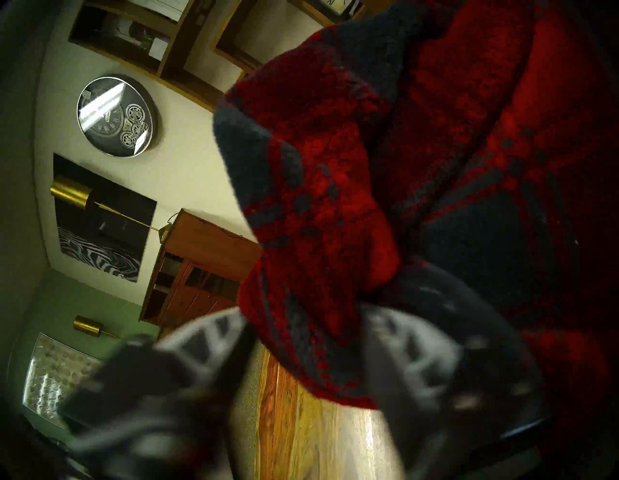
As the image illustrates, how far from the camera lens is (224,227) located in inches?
83.19

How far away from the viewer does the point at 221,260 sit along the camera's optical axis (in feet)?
6.358

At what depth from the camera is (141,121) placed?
1.361 meters

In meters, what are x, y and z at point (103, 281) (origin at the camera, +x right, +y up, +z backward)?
(-2.714, -0.570, -2.735)

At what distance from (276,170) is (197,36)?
1.586 metres

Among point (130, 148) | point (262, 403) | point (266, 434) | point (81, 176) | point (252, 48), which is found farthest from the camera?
point (81, 176)

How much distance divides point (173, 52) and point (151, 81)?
15.55 inches

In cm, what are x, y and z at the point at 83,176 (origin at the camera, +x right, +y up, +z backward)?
(-189.2, 52.1, -164.8)

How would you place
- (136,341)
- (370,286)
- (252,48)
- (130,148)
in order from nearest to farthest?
(136,341), (370,286), (252,48), (130,148)

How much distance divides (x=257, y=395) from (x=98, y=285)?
11.546 feet

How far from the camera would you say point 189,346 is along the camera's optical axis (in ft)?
0.254

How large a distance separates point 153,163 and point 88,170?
0.652m

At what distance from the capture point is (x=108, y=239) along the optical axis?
2200 mm

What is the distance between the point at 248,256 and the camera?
83.79 inches

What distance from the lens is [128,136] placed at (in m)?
1.422

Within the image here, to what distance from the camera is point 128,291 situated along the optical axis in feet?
9.504

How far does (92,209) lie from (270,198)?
107.92 inches

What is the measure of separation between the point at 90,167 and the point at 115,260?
1259 millimetres

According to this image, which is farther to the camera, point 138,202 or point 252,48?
point 138,202

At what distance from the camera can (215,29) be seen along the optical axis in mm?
1071

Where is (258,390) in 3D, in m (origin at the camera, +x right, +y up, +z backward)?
(-0.143, -0.444, -0.647)

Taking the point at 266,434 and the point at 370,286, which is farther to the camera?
the point at 266,434

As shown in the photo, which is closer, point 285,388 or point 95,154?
point 285,388
